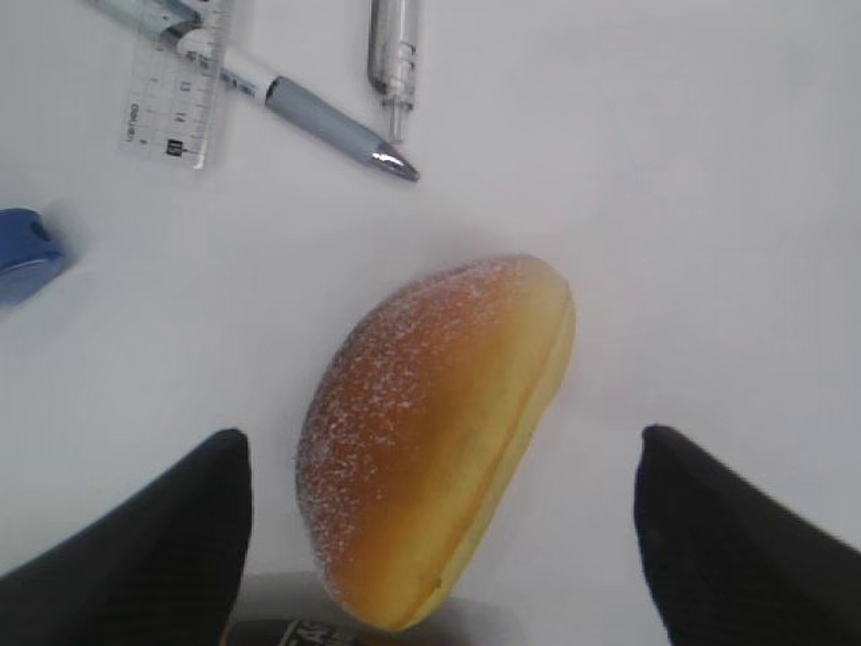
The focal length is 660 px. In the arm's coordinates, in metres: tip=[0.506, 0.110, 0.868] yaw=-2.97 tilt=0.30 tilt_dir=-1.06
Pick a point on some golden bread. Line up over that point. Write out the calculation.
Golden bread: at (432, 429)
Going straight down, the gripper lands at: (460, 409)
Error right in the image: about -0.007 m
Error up in the image: about -0.006 m
Image right, in the arm's axes = (cos(yaw), sin(yaw)) = (cos(-2.97), sin(-2.97)) = (-0.985, -0.171)
Image up, in the arm's axes = (-sin(yaw), cos(yaw)) = (0.171, -0.985)
Move = error right * image right + error up * image up = -0.007 * (-0.985, -0.171) + (-0.006) * (0.171, -0.985) = (0.006, 0.007) m
New position = tip + move = (0.506, 0.110) + (0.006, 0.007) = (0.512, 0.117) m
Distance to move = sqrt(0.006^2 + 0.007^2) = 0.009 m
Lined up before moving (within 0.02 m)? 0.009 < 0.02, so yes
